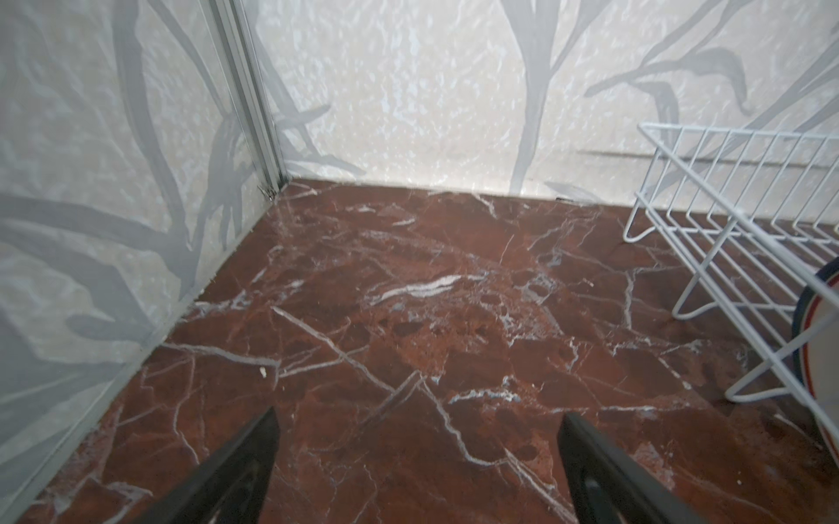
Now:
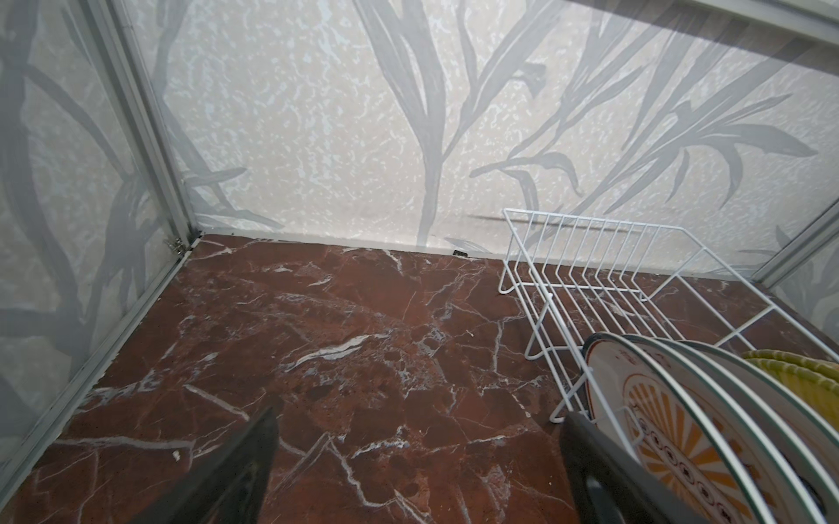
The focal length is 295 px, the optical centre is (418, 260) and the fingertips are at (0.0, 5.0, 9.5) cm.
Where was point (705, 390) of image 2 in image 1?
out of view
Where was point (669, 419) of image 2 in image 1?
out of view
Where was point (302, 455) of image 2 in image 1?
[391, 391]
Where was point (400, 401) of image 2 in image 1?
[505, 348]
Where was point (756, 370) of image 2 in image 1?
out of view
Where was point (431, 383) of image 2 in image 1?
[542, 333]
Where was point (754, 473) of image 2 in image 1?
out of view
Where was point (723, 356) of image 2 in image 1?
out of view
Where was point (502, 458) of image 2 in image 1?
[654, 435]
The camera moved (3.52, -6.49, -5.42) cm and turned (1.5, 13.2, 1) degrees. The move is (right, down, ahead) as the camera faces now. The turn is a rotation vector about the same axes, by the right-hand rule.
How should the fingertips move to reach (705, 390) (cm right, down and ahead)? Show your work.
In image 1: out of view, so can't triangulate
Estimated depth ≈ 17.8 cm
Right of the camera ≈ 17.4 cm
Down from the camera ≈ 7.4 cm
From the fingertips = (right, down, depth) - fingertips = (17.4, 7.4, 17.8) - (0.0, 5.0, 9.5) = (17.4, 2.4, 8.3) cm
Would closing now pinch that exact spot? no
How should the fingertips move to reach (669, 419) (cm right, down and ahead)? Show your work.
In image 1: out of view, so can't triangulate
Estimated depth ≈ 20.3 cm
Right of the camera ≈ 17.4 cm
Down from the camera ≈ 10.3 cm
From the fingertips = (right, down, depth) - fingertips = (17.4, 10.3, 20.3) - (0.0, 5.0, 9.5) = (17.4, 5.3, 10.8) cm
Would closing now pinch that exact spot? no
